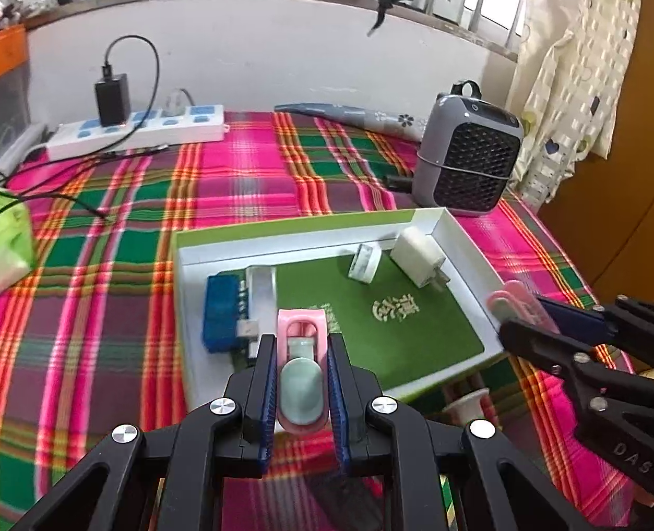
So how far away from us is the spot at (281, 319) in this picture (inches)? 4.4 inches from the camera.
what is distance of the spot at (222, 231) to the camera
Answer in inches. Its depth is about 8.7 inches.
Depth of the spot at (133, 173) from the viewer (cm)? Estimated at 30.3 centimeters.
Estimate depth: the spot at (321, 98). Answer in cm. Approximately 59.3 centimeters.
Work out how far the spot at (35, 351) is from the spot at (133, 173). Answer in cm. Looks like 22.6 centimeters.
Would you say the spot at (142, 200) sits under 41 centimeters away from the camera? Yep
